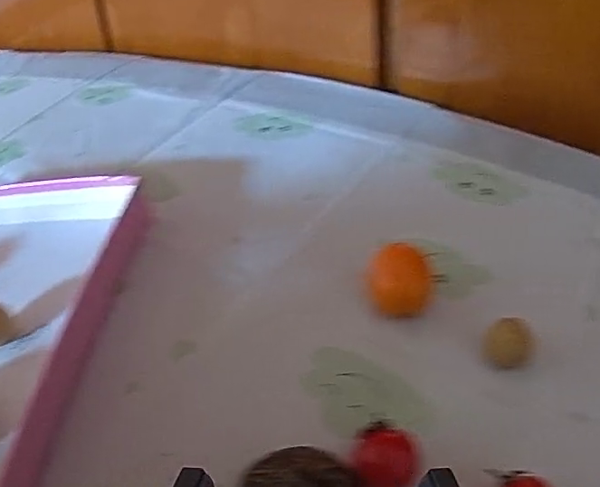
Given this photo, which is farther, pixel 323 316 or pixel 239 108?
pixel 239 108

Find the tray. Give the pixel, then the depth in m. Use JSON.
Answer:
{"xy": [74, 334], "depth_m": 0.264}

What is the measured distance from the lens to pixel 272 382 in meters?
0.265

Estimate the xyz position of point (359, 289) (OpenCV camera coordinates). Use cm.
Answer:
(3.3, 2.6, 30.8)

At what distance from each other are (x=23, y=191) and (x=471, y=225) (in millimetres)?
311

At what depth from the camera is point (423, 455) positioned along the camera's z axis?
0.229 meters

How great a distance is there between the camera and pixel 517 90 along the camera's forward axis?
437 mm

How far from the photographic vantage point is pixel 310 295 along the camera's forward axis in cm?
30.7

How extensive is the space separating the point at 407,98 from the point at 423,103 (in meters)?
0.017

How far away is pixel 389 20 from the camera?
1.539 ft

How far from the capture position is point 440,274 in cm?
31.5

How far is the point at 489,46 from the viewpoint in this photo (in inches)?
16.90

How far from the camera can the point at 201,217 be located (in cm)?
36.5

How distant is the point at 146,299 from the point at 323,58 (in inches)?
12.79

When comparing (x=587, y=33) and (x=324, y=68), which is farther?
(x=324, y=68)

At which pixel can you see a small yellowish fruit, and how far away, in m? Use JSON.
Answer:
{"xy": [509, 343], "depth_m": 0.255}

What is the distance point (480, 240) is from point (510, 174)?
8.3 centimetres

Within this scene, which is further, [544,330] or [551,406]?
[544,330]

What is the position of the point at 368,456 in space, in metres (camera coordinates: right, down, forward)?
(0.028, 0.085, 0.211)
